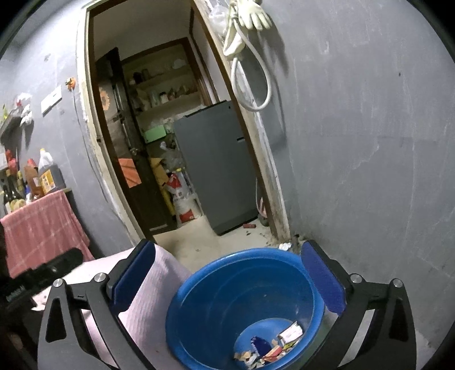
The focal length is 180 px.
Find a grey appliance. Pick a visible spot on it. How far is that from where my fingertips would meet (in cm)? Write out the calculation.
Where the fingertips would meet: at (227, 237), depth ≈ 12.9 cm
Grey appliance: at (215, 168), depth ≈ 112.0 cm
Ahead = object depth - fingertip depth = 112.0 - 12.9 = 99.1 cm
Right of the fingertips ≈ -6.3 cm
Down from the fingertips ≈ -17.2 cm
Distance = √(ahead² + right² + down²) = √(99.1² + (-6.3)² + (-17.2)²) = 100.8 cm
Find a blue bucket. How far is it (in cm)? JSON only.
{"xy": [215, 287], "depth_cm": 34.7}
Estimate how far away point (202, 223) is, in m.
1.552
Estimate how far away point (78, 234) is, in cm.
55.8
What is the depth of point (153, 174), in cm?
149.9
